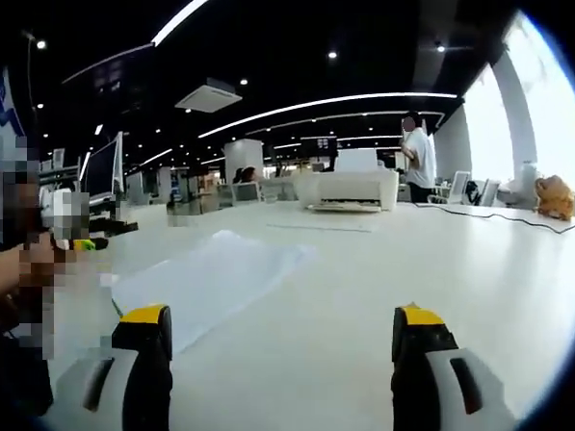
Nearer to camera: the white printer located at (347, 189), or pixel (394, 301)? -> Pixel (394, 301)
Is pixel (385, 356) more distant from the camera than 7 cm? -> Yes
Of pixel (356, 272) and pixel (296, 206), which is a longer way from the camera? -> Pixel (296, 206)
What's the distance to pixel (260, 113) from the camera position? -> Approximately 427.8 cm
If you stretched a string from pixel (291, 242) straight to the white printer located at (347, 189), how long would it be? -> Approximately 45.7 cm
